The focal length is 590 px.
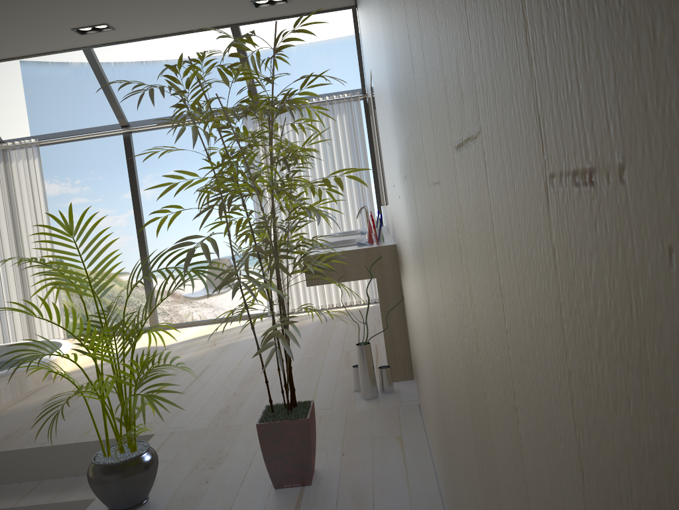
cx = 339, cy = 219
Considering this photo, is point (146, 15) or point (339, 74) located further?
point (339, 74)

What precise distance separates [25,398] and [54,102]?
40.8 feet

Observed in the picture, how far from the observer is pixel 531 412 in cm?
50

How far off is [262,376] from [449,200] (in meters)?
3.22

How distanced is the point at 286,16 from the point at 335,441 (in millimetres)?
3842

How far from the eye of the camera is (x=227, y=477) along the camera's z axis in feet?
7.81

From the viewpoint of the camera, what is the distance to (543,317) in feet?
1.38

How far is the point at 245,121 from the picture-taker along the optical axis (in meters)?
5.84

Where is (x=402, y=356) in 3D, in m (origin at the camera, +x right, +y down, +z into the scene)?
(0.35, 0.77, 3.31)

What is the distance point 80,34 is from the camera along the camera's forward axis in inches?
195

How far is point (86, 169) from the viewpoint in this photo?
15.0 metres

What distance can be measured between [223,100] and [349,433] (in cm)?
1449

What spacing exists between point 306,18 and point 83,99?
1463cm

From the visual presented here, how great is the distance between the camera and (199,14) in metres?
4.89

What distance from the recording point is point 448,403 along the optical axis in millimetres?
1282

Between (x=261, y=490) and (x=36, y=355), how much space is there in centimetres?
96

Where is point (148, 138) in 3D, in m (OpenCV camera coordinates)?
(-5.11, -2.17, 15.72)

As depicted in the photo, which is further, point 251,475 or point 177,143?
point 177,143

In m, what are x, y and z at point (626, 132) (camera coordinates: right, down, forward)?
(0.12, -0.04, 0.25)

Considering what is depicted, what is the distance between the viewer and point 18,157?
595 centimetres

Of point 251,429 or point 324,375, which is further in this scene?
point 324,375

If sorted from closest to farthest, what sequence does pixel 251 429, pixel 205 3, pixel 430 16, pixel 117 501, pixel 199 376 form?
pixel 430 16 < pixel 117 501 < pixel 251 429 < pixel 199 376 < pixel 205 3

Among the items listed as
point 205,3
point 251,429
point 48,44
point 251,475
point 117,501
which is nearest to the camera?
point 117,501
